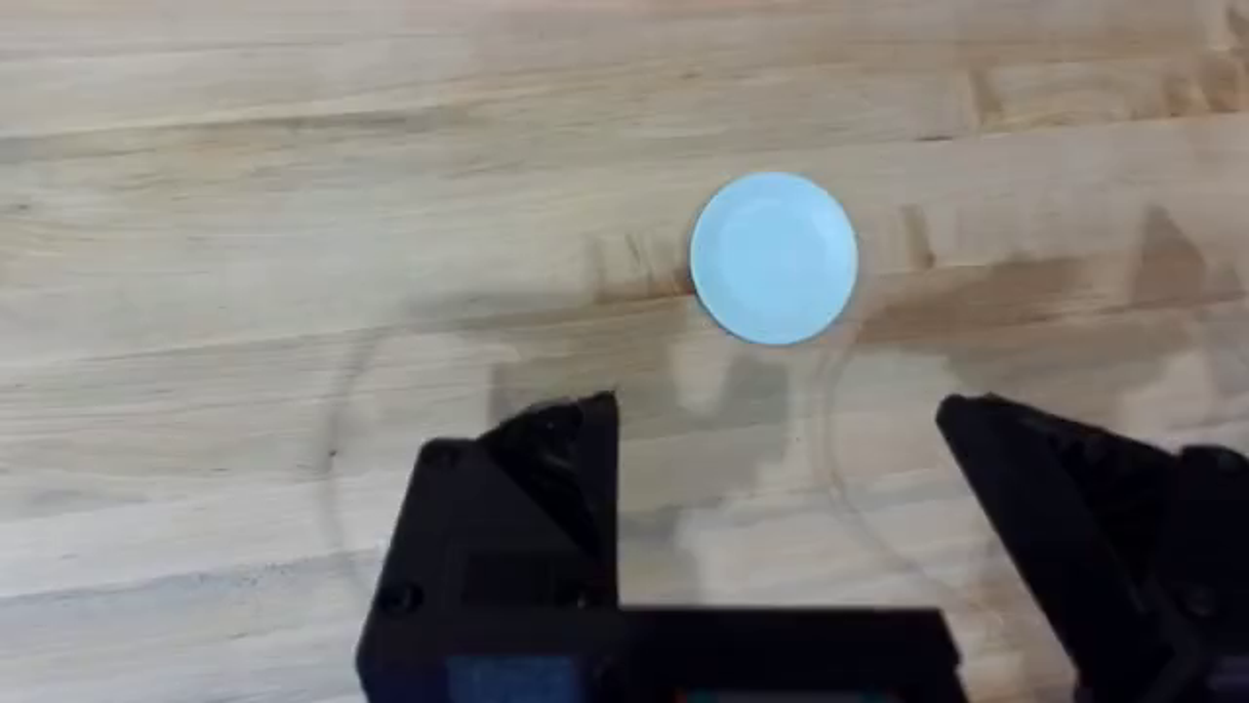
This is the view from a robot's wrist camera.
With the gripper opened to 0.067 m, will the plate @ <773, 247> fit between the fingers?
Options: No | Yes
No
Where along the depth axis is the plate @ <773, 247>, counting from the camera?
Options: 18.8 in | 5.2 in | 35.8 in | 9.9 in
18.8 in
